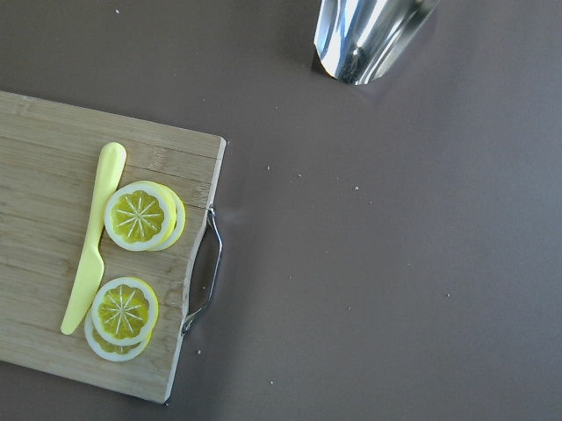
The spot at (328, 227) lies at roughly 0.364 metres from the camera.
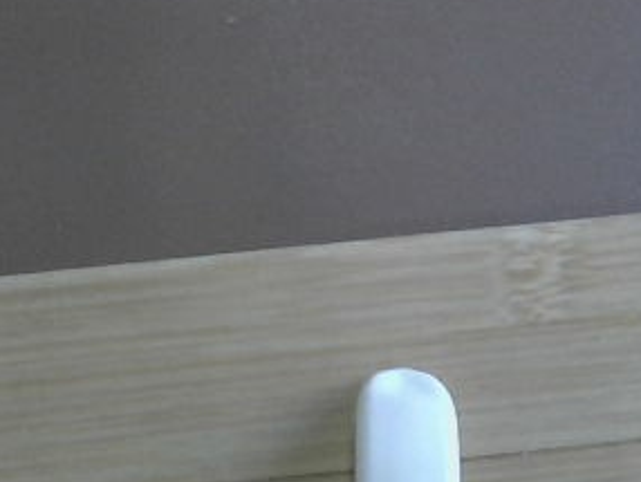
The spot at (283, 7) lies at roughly 0.222 metres from the camera.
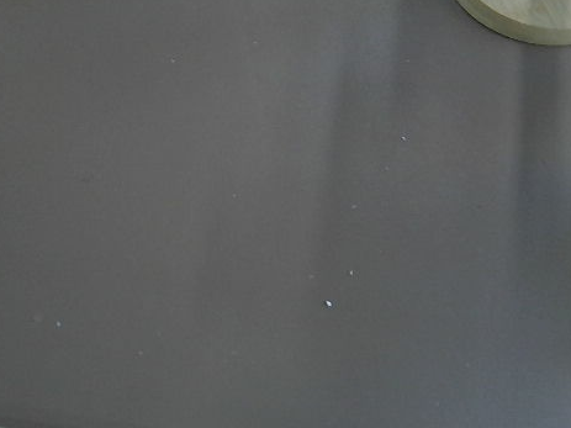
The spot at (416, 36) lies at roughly 0.396 metres from the camera.
